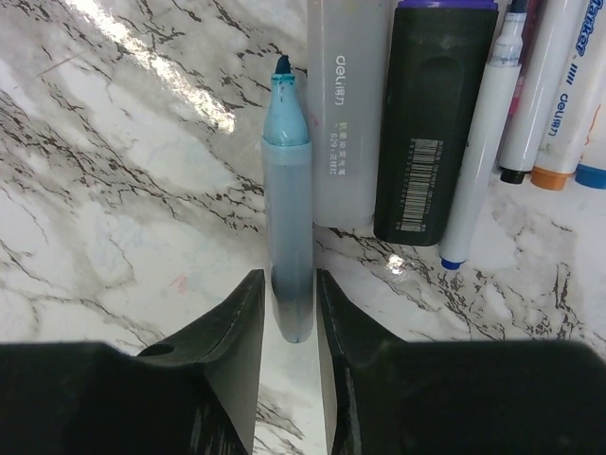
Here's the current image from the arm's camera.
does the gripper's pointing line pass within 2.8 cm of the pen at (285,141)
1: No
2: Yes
1: No
